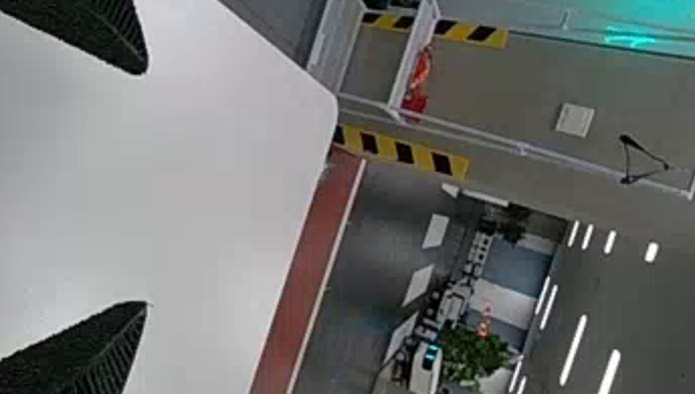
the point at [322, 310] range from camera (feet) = 11.2
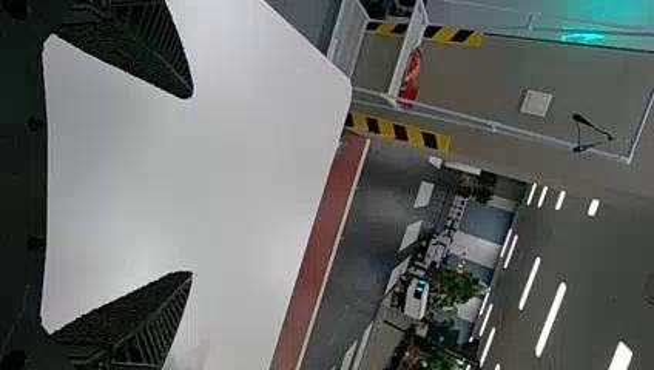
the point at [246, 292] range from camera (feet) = 1.5
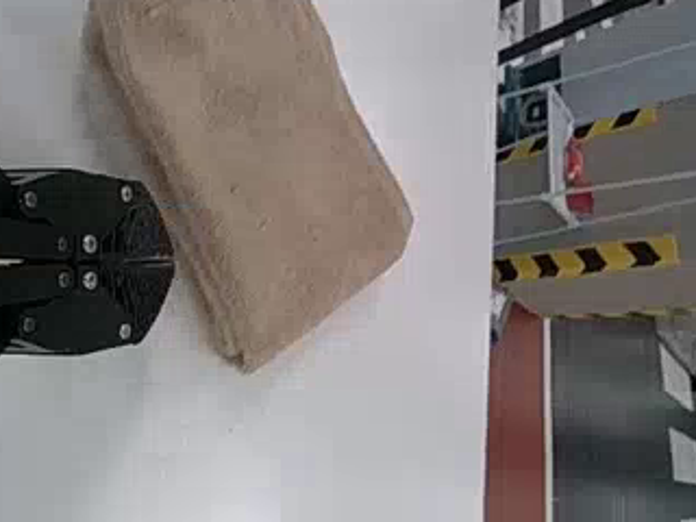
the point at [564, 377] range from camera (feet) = 9.8
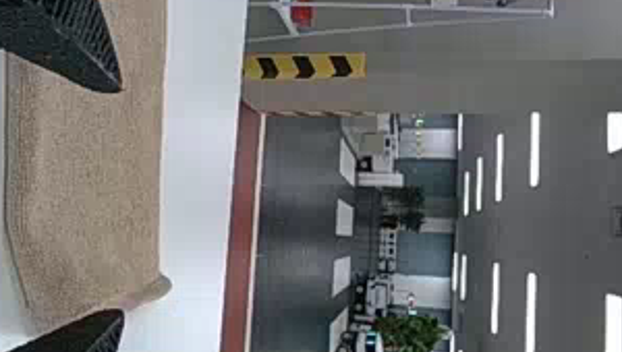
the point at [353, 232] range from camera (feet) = 28.1
